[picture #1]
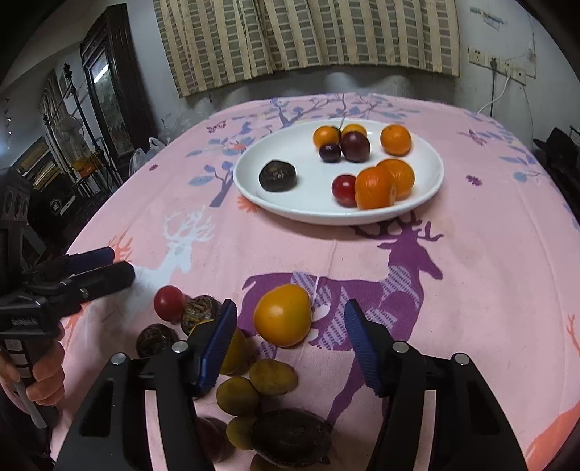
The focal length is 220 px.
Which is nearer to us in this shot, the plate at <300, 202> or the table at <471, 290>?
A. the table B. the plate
A
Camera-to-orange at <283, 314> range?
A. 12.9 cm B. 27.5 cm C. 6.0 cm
A
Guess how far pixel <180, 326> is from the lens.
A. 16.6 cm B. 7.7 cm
A
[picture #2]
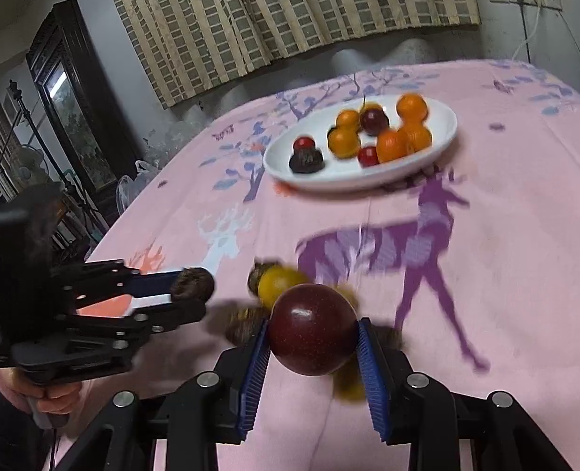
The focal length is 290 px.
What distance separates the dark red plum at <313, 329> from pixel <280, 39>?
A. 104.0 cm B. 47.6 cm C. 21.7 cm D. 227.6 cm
A
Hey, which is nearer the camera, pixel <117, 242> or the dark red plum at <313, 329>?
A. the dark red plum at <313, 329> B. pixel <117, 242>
A
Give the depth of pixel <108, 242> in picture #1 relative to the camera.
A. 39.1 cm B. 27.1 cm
B
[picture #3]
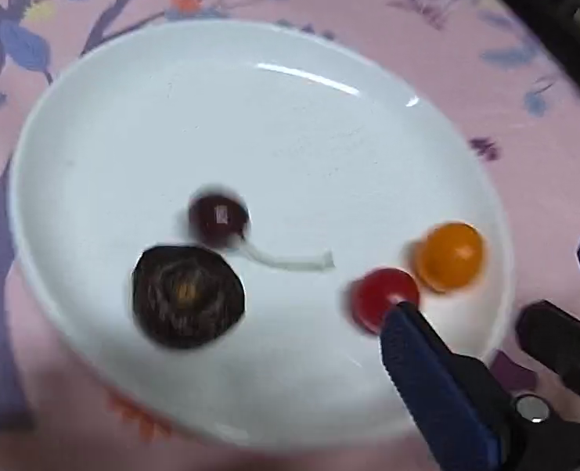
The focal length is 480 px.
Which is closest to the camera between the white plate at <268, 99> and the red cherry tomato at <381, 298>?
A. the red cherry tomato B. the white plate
A
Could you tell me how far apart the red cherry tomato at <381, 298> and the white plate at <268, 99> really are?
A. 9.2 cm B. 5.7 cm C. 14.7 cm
C
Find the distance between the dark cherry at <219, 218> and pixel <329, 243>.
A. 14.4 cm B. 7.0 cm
B
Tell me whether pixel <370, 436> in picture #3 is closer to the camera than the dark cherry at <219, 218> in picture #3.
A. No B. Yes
B
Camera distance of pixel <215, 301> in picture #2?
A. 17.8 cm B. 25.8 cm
B
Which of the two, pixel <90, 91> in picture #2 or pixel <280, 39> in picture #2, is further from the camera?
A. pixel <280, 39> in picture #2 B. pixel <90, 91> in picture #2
B
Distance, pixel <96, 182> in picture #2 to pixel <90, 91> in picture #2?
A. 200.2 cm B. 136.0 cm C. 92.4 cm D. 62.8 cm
D
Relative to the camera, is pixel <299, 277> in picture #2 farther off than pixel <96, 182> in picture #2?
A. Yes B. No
B
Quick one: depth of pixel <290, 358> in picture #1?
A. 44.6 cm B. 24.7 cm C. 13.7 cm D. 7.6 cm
C
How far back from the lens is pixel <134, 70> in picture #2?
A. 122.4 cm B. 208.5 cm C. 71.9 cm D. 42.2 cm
A
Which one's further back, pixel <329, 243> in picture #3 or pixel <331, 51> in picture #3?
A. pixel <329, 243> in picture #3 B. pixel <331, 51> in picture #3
B
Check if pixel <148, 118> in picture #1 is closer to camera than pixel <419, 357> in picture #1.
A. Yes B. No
B
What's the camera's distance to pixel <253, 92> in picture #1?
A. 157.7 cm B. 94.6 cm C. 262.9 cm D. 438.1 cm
B
